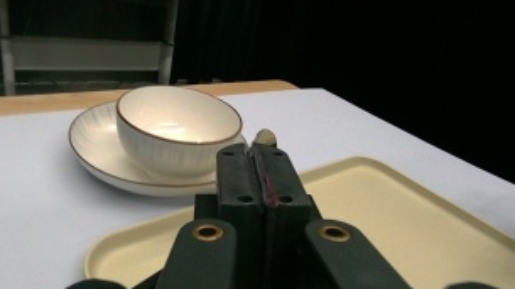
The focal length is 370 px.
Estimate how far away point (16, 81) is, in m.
1.713
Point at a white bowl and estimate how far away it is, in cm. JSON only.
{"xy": [176, 122], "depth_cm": 38.2}
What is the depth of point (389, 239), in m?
0.351
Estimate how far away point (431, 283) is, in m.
0.310
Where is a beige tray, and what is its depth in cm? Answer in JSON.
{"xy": [443, 247], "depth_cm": 35.6}
